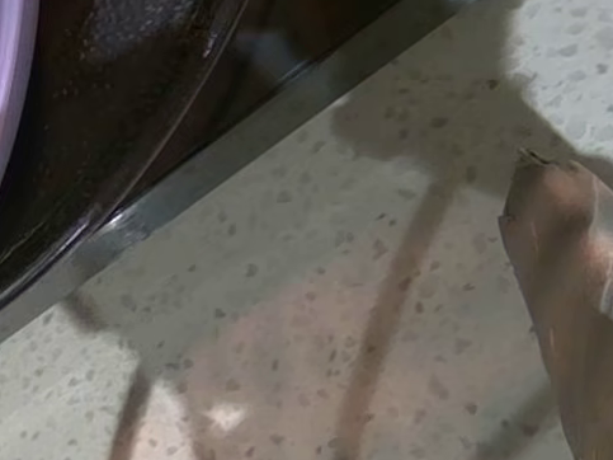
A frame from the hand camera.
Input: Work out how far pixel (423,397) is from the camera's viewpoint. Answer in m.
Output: approximately 0.186m
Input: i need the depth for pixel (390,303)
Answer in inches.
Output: approximately 7.4in
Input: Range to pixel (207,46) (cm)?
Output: approximately 14.0cm
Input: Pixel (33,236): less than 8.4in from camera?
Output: yes
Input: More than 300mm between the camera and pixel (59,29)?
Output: no
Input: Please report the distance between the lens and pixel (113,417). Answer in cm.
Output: approximately 20.5cm
